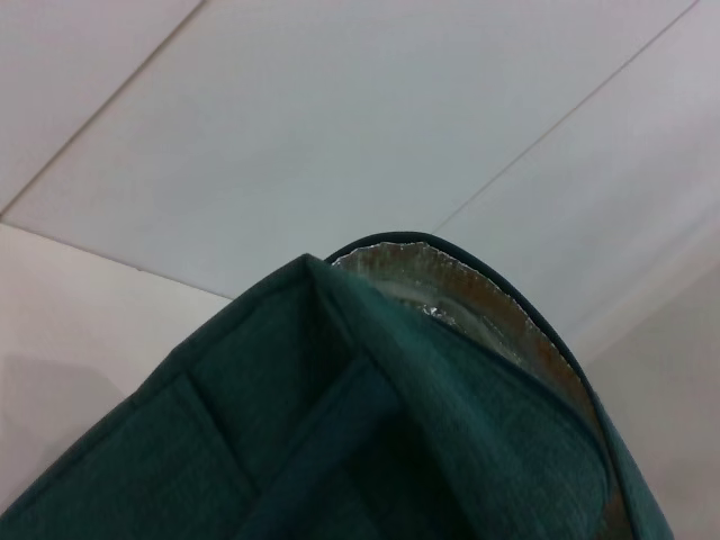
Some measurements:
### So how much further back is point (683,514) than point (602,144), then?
78.1 cm

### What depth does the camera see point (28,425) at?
30.1 cm

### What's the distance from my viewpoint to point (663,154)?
85.9 cm

